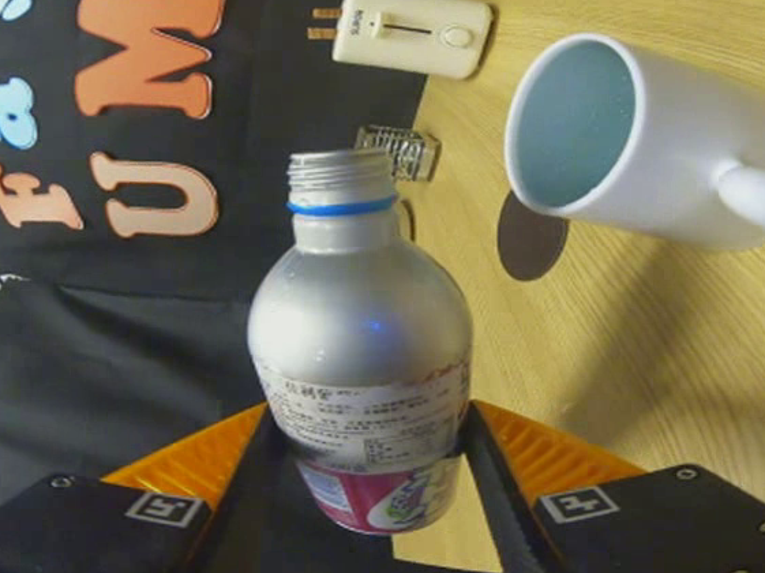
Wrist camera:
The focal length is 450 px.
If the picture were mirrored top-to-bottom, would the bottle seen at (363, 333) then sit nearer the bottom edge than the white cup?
no
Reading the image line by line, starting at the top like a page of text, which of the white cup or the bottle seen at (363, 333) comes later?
the bottle
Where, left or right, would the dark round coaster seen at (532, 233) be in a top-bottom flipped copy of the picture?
right
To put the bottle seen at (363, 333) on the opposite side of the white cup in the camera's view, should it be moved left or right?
right
